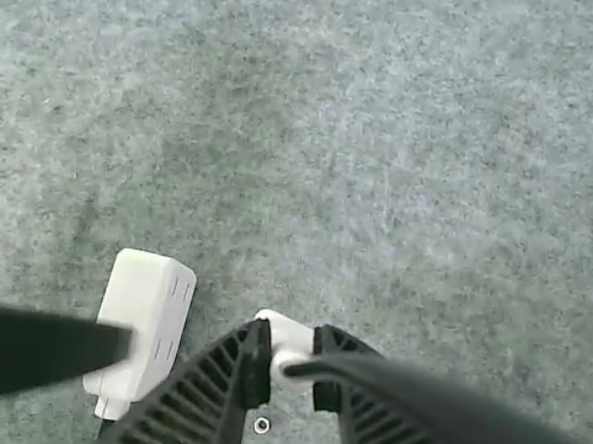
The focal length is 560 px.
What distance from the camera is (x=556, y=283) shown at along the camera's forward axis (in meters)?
0.21

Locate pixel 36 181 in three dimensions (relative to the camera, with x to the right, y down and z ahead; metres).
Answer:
(-0.111, -0.017, 0.244)

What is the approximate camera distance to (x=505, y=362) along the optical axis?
0.20 meters

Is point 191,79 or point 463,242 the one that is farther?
point 191,79

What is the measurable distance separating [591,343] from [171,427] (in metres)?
0.17

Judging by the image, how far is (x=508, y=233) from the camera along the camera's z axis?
0.705 feet

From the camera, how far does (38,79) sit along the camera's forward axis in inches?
10.26

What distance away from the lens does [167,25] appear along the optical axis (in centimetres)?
26.3

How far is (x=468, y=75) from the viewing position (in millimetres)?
239

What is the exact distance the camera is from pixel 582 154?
22.3 cm

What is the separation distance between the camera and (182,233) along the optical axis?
0.748 feet

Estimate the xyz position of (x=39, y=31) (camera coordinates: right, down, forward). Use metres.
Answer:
(-0.120, -0.089, 0.270)

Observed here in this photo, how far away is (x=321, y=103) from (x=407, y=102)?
3.7cm

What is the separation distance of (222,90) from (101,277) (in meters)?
0.10

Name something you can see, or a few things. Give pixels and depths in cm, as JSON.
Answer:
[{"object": "slotted socket block", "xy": [147, 313], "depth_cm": 19.0}, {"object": "small white plug", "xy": [286, 362], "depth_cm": 12.2}]

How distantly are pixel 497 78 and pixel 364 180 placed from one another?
7.3cm

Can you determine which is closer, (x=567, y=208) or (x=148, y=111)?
(x=567, y=208)
